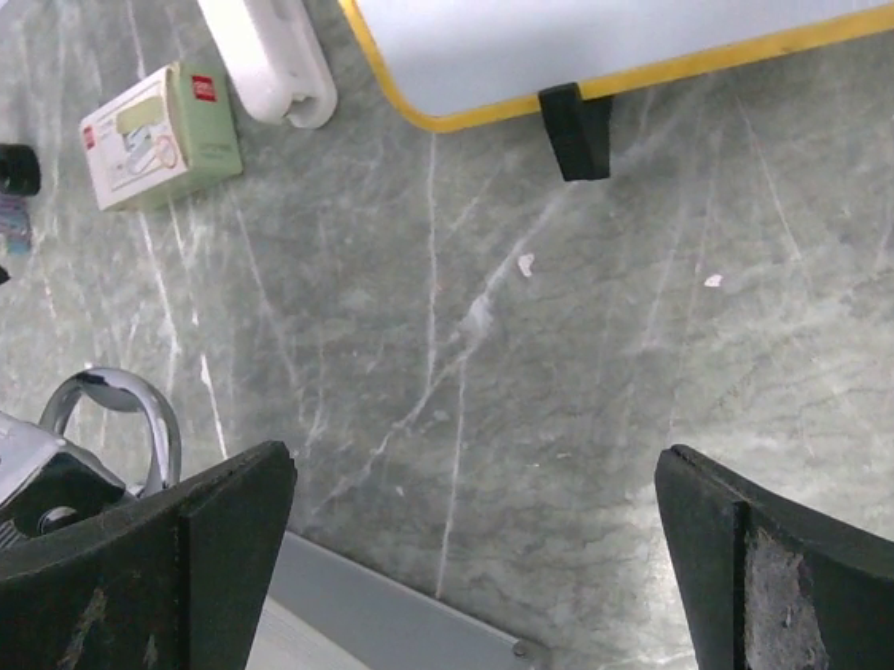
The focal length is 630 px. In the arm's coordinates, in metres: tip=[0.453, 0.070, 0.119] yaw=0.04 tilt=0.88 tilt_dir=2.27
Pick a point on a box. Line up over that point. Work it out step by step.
Box: at (159, 134)
Going straight down, the gripper lands at: (659, 372)
Offset right in the image ≈ -0.262 m
Offset up in the image ≈ 0.101 m
Image right, in the arm's axes = (cos(yaw), sin(yaw)) = (cos(0.04), sin(0.04)) = (0.999, 0.040)
Image up, in the arm's axes = (-sin(yaw), cos(yaw)) = (-0.040, 0.999)
Move = offset right * image right + offset up * image up = -0.262 * (0.999, 0.040) + 0.101 * (-0.040, 0.999) = (-0.266, 0.090) m
Target = tip + move = (0.453, 0.070) + (-0.266, 0.090) = (0.187, 0.160) m
Distance to move = sqrt((-0.266)^2 + 0.090^2) = 0.281 m
Lined up already (within 0.02 m)? 0.281 >= 0.02, so no
